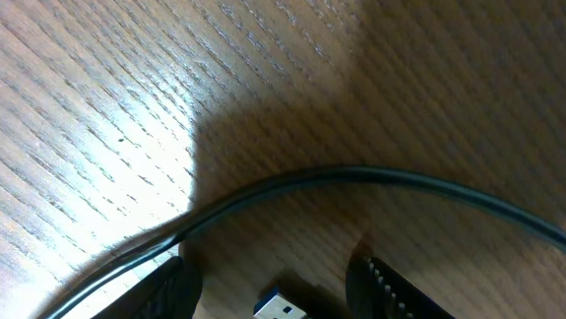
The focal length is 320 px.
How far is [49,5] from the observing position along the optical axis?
0.073 m

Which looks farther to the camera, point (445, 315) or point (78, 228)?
point (78, 228)

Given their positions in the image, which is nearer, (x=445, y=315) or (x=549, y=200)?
(x=445, y=315)

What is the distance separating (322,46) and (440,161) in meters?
0.044

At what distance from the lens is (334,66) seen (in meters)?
0.078

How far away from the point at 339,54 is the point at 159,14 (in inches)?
1.70

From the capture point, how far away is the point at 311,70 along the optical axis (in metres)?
0.078

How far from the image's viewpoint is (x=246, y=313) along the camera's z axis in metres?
0.102

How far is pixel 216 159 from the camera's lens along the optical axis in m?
0.085

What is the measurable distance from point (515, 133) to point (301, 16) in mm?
62

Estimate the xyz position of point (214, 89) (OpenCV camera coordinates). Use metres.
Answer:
(-0.017, -0.018, 0.080)

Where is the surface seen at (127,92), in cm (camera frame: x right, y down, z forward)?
(-3.9, -1.7, 7.9)

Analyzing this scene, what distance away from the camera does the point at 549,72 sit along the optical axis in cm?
7.9

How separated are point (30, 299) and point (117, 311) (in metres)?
0.067

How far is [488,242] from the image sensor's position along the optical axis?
0.309ft

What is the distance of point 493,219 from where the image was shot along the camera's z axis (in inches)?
3.61

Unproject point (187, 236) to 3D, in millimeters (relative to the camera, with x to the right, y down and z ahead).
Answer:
(-28, 23, 92)

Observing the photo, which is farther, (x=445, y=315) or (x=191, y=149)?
(x=191, y=149)

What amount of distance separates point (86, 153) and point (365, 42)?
0.255ft

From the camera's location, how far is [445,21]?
75 mm
